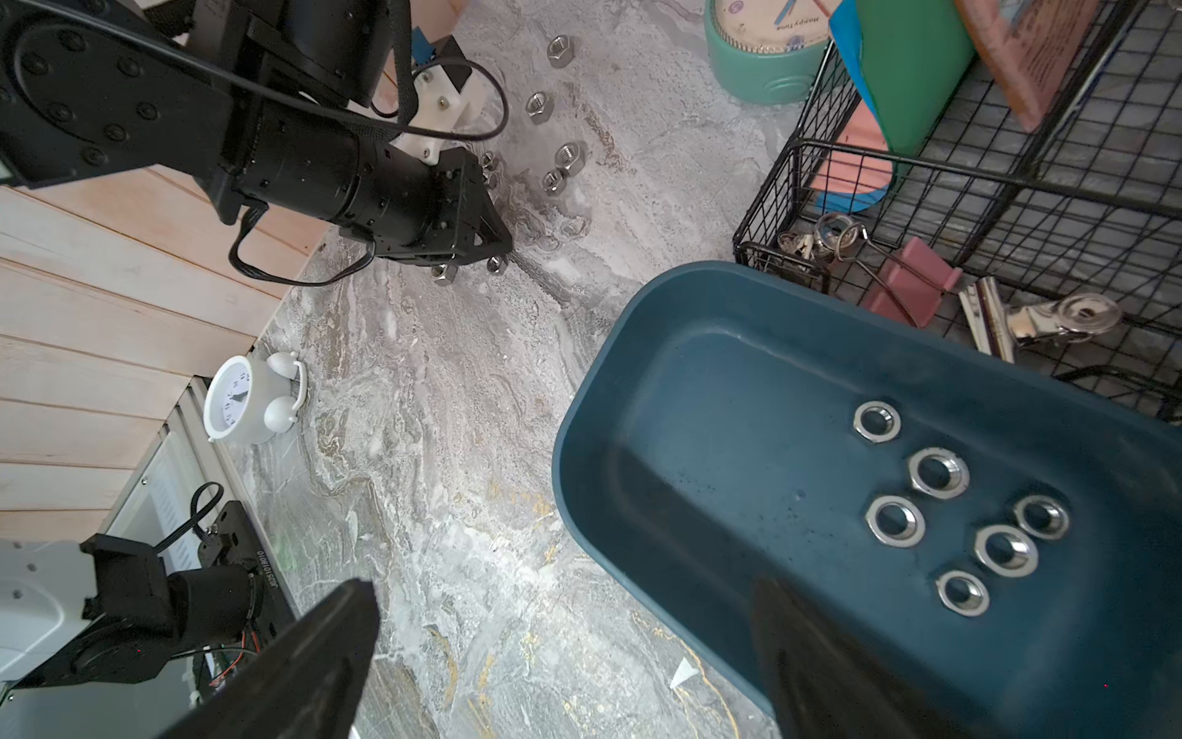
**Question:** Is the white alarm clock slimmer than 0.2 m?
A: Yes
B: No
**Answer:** A

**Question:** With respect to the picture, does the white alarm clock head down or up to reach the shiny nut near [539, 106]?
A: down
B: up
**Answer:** B

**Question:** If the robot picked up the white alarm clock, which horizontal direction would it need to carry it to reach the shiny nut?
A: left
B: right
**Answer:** B

